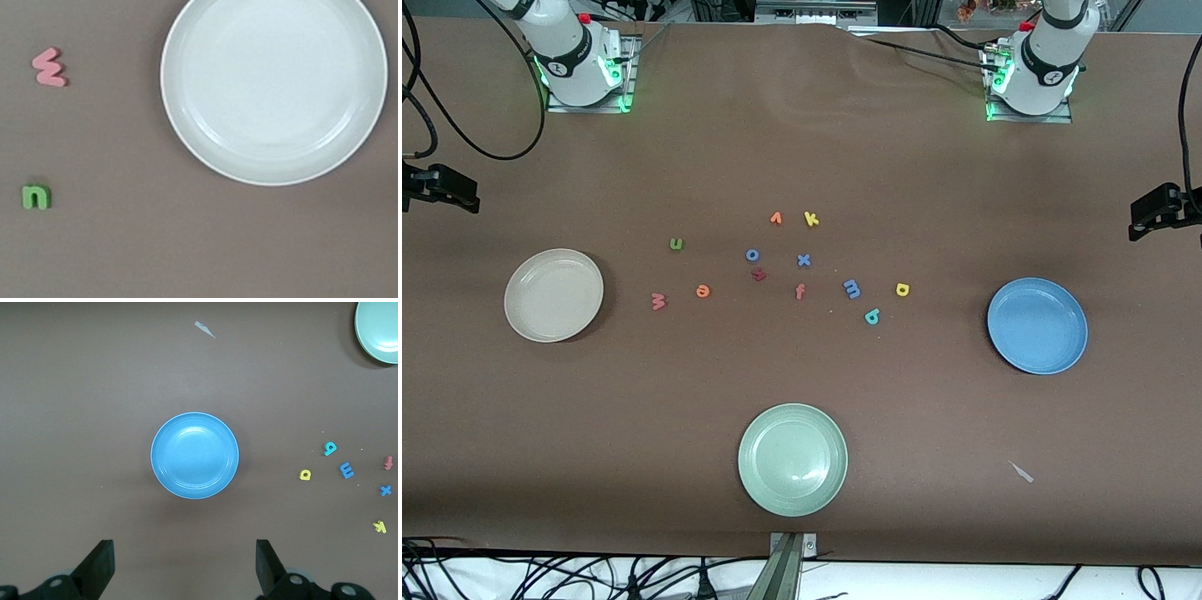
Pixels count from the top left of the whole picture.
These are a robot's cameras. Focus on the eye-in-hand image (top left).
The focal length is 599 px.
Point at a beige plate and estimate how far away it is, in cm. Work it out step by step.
Position in the image: (275, 73)
Opposite edges: (159, 74), (389, 74)
Size in the image = 389 − 159 = 230 px
Real size ≈ 20.1 cm
Depth = focal length × real size ÷ size in the image = 599 × 20.1 ÷ 230 = 52.3 cm
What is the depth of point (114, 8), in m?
0.532
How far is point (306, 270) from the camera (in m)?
0.602
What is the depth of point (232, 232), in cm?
59.1
